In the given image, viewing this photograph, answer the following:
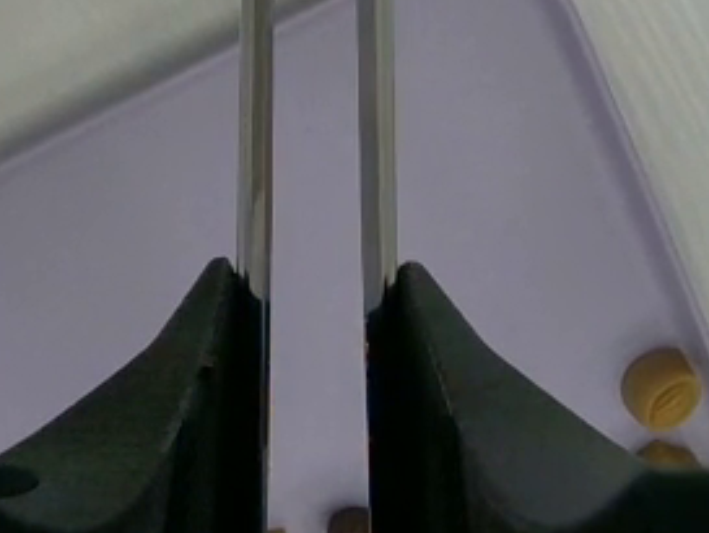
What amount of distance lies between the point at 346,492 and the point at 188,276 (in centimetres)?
9.4

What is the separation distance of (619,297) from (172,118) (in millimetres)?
150

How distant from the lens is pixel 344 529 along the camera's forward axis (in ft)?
1.121

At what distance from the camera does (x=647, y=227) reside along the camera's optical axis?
0.317 meters

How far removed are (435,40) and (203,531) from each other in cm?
21.5

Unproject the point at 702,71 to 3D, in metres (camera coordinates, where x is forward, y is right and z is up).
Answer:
(0.298, 0.103, 0.058)

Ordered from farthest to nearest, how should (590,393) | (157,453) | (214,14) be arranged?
1. (590,393)
2. (214,14)
3. (157,453)

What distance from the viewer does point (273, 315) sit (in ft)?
1.056

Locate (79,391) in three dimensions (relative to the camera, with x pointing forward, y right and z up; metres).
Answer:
(0.329, -0.088, -0.039)

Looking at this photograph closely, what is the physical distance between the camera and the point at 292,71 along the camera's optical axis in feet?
0.949

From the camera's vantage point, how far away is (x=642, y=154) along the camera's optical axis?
1.012 ft

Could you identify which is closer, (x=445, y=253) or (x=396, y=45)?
(x=396, y=45)

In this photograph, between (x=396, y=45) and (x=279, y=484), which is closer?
(x=396, y=45)

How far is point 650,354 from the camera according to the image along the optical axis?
1.094ft

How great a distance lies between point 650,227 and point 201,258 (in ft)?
0.455

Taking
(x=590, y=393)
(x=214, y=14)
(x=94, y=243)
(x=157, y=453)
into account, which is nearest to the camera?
(x=157, y=453)

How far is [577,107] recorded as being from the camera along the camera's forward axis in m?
0.299

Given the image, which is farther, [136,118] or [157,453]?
[136,118]

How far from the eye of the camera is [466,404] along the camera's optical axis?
0.094 metres

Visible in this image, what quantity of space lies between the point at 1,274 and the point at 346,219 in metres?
0.106

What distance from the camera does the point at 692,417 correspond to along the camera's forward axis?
34.5 centimetres

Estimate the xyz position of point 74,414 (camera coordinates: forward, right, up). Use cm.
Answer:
(9.2, -2.5, -1.3)

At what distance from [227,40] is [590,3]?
0.344ft
